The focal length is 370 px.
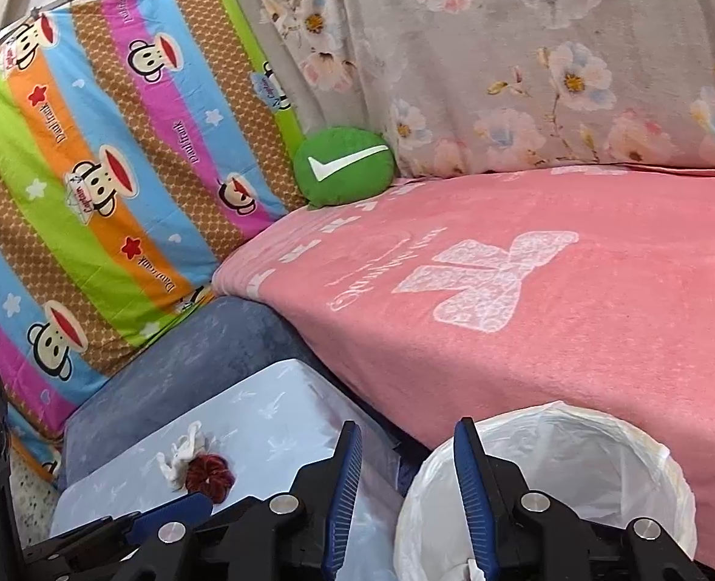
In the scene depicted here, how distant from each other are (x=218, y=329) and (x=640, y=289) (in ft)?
2.929

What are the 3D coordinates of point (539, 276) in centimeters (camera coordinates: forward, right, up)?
(46.6, 24.3, 2.4)

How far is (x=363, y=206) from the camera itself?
3.638 ft

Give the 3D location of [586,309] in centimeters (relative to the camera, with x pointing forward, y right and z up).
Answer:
(37.4, 26.0, -1.5)

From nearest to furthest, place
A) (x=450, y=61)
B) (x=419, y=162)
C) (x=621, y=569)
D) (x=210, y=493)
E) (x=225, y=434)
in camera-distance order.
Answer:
(x=621, y=569), (x=210, y=493), (x=225, y=434), (x=450, y=61), (x=419, y=162)

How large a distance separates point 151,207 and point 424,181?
2.832ft

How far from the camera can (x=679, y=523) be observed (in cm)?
15.5

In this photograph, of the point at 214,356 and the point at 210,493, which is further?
the point at 214,356

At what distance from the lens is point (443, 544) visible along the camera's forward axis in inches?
12.06

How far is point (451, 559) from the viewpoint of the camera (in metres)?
0.318

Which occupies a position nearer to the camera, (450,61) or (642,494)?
(642,494)

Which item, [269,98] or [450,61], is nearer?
[450,61]

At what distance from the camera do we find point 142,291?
3.288 feet

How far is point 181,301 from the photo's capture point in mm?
1119

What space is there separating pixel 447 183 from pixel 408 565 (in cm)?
99.0

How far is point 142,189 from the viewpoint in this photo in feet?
3.133

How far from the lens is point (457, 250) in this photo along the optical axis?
62.5cm

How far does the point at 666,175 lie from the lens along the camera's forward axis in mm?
581

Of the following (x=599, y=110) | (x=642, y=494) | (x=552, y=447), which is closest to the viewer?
(x=642, y=494)

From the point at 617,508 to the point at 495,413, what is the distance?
183 mm

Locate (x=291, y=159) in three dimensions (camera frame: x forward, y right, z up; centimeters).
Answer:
(130.7, -24.7, 47.8)

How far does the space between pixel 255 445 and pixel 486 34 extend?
980 millimetres

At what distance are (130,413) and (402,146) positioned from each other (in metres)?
1.088
